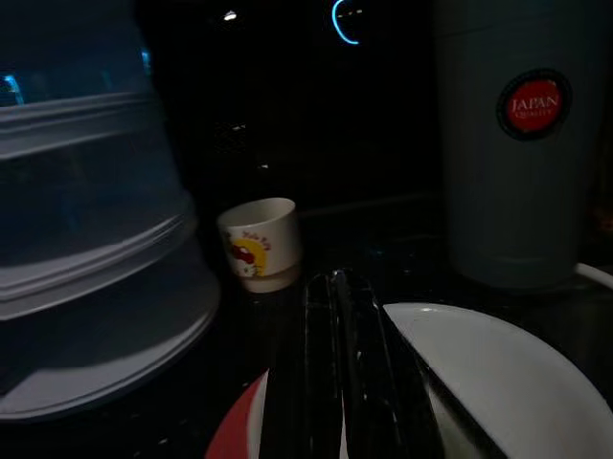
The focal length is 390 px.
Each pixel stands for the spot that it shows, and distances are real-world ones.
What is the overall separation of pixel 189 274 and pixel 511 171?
1.078 ft

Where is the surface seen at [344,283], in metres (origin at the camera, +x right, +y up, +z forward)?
(0.008, -0.014, 0.094)

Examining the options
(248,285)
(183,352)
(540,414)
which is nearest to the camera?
(540,414)

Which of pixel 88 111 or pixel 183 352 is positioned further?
pixel 183 352

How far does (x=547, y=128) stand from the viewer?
28.2 centimetres

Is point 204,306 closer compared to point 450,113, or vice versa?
point 450,113

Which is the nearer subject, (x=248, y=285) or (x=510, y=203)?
(x=510, y=203)

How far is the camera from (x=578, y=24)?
10.12 inches

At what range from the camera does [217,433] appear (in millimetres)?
236

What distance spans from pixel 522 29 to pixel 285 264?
0.930 ft

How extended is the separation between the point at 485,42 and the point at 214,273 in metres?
0.35

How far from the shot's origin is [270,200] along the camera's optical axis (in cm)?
44.3

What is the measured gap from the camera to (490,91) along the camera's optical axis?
11.19 inches

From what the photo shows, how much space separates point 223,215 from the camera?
0.42 metres

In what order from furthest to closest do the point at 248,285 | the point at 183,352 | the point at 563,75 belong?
1. the point at 248,285
2. the point at 183,352
3. the point at 563,75

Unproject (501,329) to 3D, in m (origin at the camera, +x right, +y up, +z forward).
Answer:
(0.106, -0.057, 0.216)

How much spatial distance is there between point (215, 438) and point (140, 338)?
0.15 m

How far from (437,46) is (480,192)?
0.12 m

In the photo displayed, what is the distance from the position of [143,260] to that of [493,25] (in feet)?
1.03

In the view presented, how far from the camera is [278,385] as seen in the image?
2.75 inches

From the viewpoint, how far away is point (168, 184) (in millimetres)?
388

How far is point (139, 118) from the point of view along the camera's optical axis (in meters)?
0.32

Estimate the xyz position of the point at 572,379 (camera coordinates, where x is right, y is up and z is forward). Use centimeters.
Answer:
(12.0, -7.0, 17.8)
